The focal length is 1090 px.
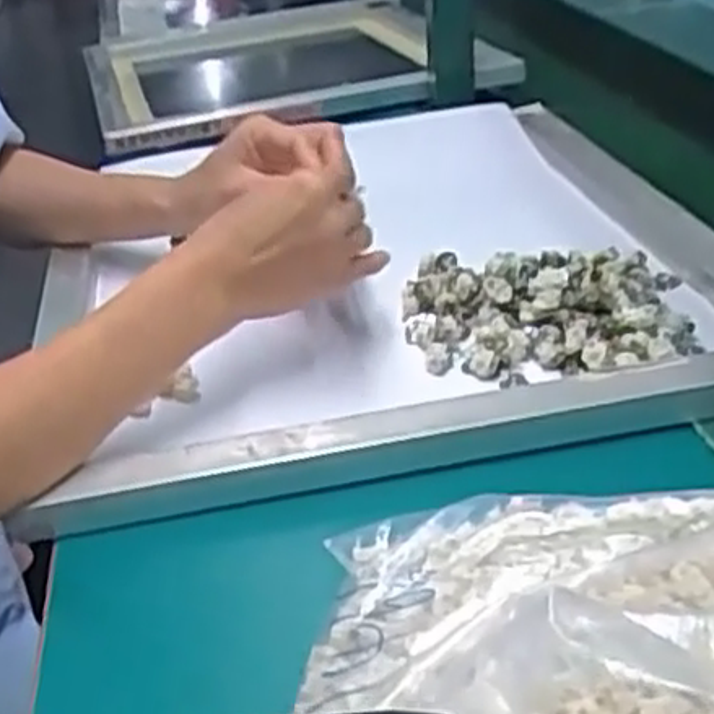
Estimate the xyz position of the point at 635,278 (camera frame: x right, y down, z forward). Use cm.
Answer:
(16.1, -4.4, 64.6)

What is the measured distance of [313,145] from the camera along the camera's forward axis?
27.34 inches

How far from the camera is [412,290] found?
26.20 inches

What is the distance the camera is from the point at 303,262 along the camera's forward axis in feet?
1.881

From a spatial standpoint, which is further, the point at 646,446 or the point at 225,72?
the point at 225,72

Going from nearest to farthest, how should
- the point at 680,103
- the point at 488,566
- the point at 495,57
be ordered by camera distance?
the point at 488,566
the point at 680,103
the point at 495,57

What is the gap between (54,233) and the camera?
795 mm

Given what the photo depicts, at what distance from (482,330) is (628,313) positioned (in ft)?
0.262

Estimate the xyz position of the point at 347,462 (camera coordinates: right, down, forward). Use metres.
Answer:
(-0.005, 0.050, 0.507)

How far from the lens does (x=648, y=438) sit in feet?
1.718

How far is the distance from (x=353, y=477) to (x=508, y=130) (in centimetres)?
49.1

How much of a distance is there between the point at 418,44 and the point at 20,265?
0.809 m

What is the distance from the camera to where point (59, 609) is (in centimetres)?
50.7

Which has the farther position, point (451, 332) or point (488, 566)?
point (451, 332)

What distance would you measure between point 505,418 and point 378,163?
0.482m

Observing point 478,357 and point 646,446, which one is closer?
point 646,446

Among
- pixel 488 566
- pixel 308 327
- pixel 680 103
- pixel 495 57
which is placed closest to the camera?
pixel 488 566

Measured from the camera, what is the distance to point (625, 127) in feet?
3.380

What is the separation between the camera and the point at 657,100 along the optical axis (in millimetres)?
1081

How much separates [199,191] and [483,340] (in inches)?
8.49

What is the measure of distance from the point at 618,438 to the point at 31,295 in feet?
1.608

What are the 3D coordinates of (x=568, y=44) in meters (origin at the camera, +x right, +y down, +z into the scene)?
(0.245, -0.360, 1.324)

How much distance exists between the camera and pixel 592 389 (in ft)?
1.730
